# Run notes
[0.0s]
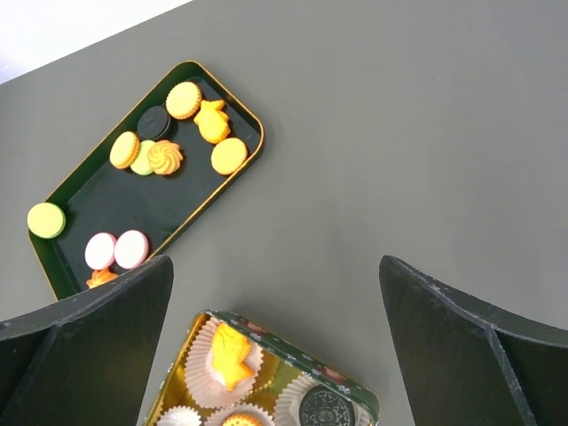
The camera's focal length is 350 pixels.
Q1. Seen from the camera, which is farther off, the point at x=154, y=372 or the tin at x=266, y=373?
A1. the point at x=154, y=372

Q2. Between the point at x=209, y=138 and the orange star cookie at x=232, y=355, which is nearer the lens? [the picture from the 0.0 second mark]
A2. the orange star cookie at x=232, y=355

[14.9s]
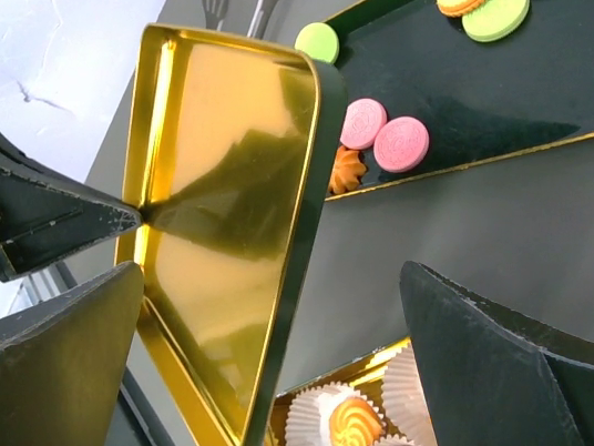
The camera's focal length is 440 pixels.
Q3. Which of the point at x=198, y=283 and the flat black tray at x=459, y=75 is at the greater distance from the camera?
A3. the flat black tray at x=459, y=75

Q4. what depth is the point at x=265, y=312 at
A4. approx. 18.3cm

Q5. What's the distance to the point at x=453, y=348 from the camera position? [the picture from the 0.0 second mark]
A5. approx. 8.6cm

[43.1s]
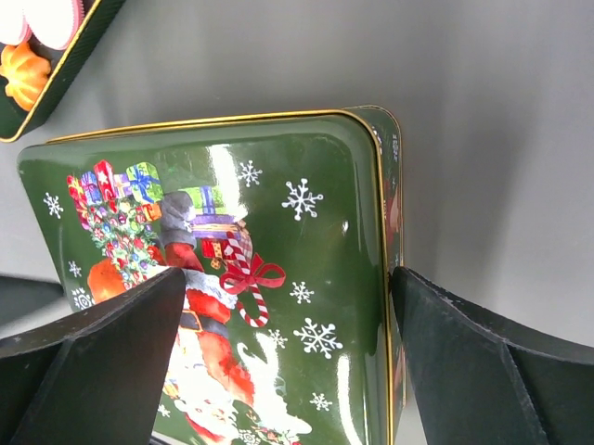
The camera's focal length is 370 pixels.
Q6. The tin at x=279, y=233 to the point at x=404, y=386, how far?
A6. approx. 12.3cm

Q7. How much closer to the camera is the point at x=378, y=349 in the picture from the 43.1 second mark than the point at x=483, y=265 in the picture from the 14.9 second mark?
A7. 16.0cm

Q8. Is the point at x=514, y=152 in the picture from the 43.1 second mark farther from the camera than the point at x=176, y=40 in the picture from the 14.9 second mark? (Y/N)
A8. N

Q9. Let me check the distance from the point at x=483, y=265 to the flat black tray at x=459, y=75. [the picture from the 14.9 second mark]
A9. approx. 14.6cm

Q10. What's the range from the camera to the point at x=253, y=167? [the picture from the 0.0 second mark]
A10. approx. 38.8cm

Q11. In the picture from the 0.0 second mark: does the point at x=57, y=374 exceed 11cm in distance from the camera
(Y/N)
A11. N

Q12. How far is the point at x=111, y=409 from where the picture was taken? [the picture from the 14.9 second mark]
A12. approx. 12.2cm

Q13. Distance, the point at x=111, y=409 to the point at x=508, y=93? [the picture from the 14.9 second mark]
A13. approx. 30.5cm

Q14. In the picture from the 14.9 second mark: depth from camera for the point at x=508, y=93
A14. approx. 30.3cm

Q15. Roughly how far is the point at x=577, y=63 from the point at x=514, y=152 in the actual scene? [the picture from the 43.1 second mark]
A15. approx. 3.4cm

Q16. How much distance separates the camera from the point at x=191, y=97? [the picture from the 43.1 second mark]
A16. approx. 19.9cm

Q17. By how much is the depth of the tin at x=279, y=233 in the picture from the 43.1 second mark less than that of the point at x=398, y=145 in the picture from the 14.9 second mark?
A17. 21.5cm

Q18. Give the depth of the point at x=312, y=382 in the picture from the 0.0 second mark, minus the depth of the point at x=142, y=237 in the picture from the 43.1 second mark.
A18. 14.2cm

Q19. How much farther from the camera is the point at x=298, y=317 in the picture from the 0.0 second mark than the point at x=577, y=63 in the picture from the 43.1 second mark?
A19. 20.4cm

